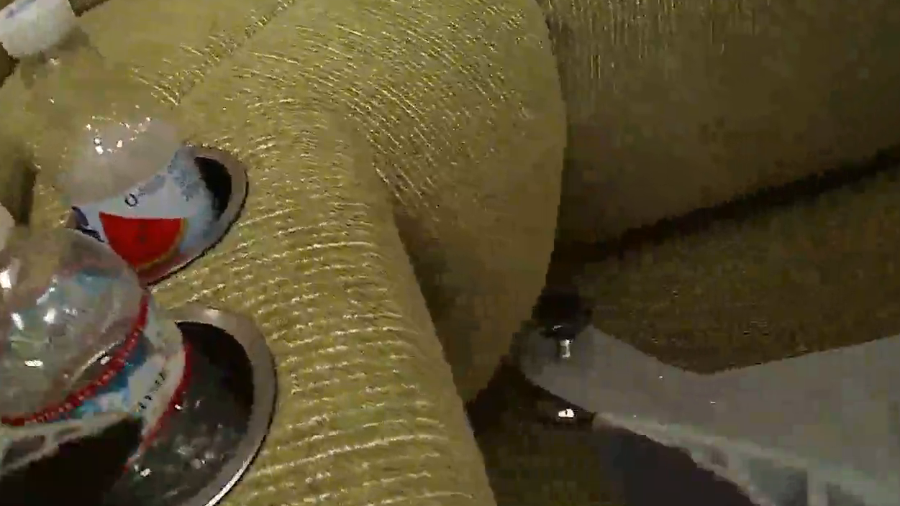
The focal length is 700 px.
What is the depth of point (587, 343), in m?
0.780
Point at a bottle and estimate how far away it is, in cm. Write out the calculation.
Location: (111, 147)
Edges: (13, 3), (176, 252)
Span in pixels = √((176 − 13)² + (252 − 3)²) = 298 px
Actual span ≈ 13.5 cm
Distance from the camera = focal length × actual span / span in pixels = 700 × 13.5 / 298 = 31.7 cm
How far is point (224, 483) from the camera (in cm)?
24.4
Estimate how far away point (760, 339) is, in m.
0.787
